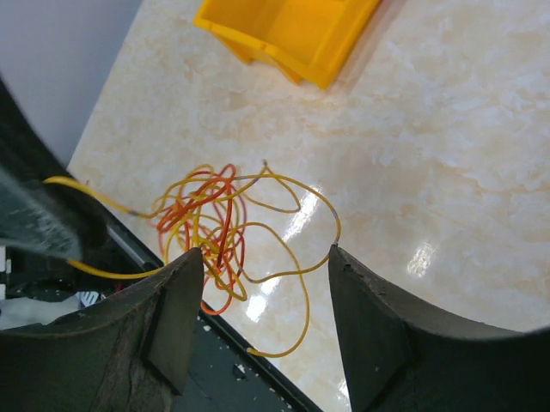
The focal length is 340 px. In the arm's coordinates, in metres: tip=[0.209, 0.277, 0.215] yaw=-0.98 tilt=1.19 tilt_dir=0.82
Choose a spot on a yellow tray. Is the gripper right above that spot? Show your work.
Yellow tray: at (288, 34)
Where the gripper would land: (376, 277)
Gap right in the image ≈ -0.081 m
Gap up in the image ≈ 0.300 m
Image right, in the arm's axes = (cos(yaw), sin(yaw)) = (cos(-0.98), sin(-0.98)) = (0.557, -0.830)
Image up, in the arm's axes = (-sin(yaw), cos(yaw)) = (0.830, 0.557)
Move = gap right × image right + gap up × image up = -0.081 × (0.557, -0.830) + 0.300 × (0.830, 0.557) = (0.204, 0.234) m
Goal = tip + move = (0.209, 0.277) + (0.204, 0.234) = (0.413, 0.511) m
Length of the move = √(0.204² + 0.234²) = 0.310 m
Lined up (within 0.02 m)? 0.310 ≥ 0.02, so no
